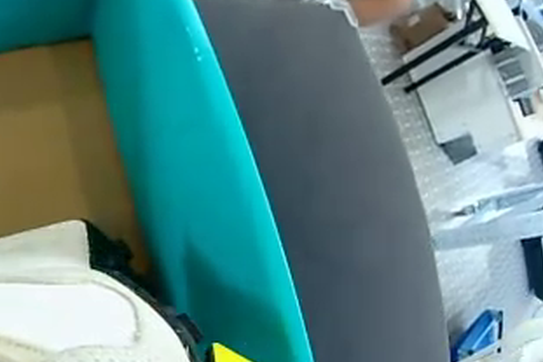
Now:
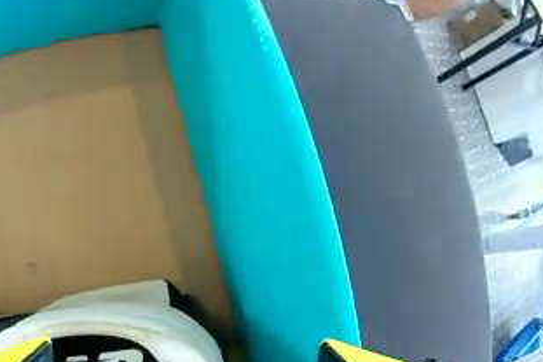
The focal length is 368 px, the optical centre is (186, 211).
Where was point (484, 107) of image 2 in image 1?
[427, 109]
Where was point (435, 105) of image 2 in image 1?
[380, 109]
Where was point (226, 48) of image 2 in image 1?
[157, 57]
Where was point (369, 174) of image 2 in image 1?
[312, 182]
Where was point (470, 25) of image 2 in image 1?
[414, 29]
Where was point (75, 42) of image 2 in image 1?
[6, 54]
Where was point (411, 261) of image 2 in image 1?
[359, 268]
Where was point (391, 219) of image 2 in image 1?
[337, 227]
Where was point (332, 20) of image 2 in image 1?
[273, 26]
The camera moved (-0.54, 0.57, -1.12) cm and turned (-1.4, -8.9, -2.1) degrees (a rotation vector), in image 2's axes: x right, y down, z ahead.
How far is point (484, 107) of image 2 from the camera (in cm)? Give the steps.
Match in image 1: (427, 109)
Lens distortion: too large to triangulate
Estimated depth ≈ 139.2 cm
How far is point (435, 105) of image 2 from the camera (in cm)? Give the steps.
Match in image 1: (380, 109)
Lens distortion: too large to triangulate
Estimated depth ≈ 33.5 cm
